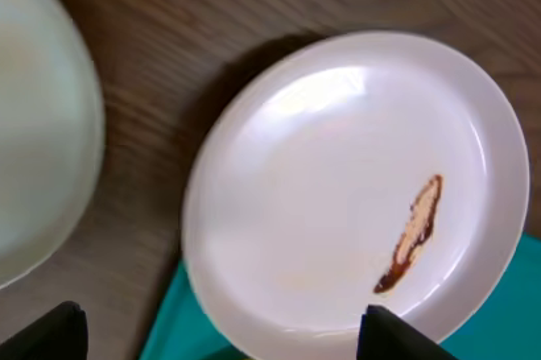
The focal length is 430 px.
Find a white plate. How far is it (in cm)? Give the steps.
Position in the image: (374, 114)
Opposite edges: (186, 263), (522, 139)
Apparent span = √((522 − 186)² + (263 − 139)²) = 358 px
Real span ≈ 19.3 cm
Distance = focal length × real span ÷ apparent span = 430 × 19.3 ÷ 358 = 23.2 cm
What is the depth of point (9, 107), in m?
0.225
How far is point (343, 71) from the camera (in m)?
0.215
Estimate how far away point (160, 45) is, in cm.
23.3
